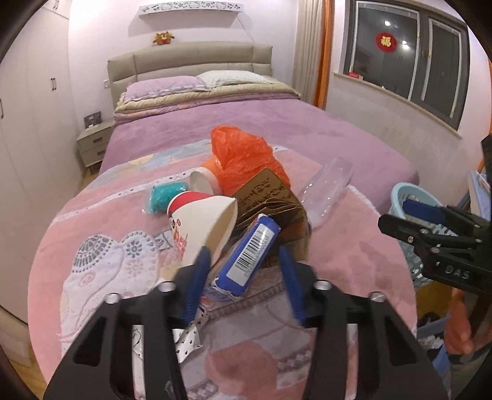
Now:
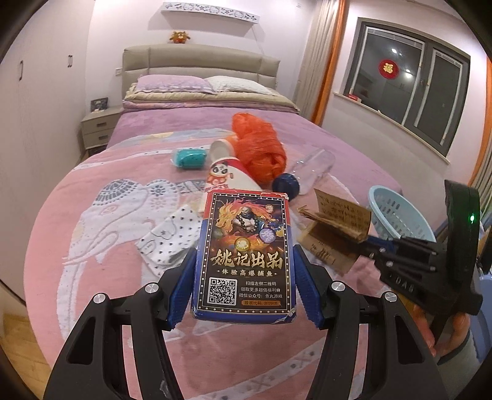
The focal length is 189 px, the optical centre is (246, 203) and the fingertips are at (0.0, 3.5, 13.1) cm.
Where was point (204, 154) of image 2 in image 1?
[182, 188]
